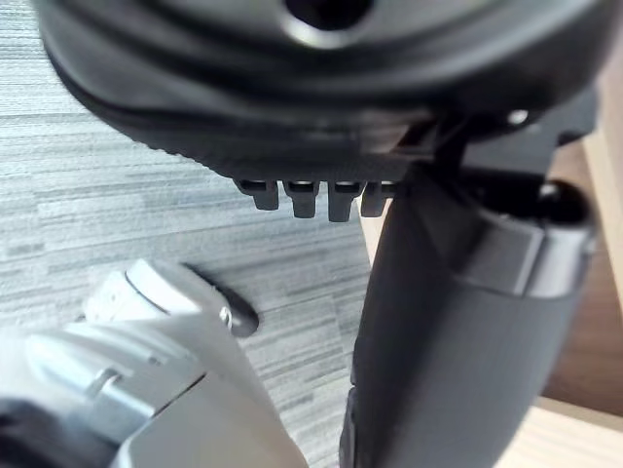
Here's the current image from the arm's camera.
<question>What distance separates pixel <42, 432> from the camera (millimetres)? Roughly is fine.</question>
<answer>Depth: 102 millimeters.</answer>
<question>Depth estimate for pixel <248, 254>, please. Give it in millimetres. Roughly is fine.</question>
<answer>About 594 millimeters from the camera.</answer>
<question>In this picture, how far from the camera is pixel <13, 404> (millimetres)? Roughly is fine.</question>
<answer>Estimated at 106 millimeters.</answer>
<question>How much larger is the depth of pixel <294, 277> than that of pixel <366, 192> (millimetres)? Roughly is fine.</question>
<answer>517 millimeters more distance.</answer>
